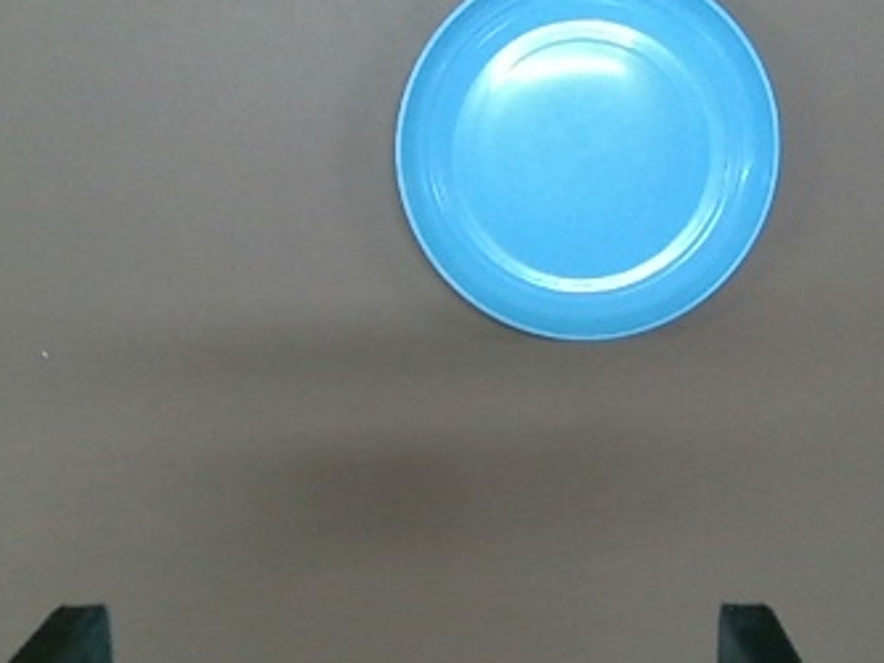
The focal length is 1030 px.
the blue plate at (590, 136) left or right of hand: Right
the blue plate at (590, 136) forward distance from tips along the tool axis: 389mm
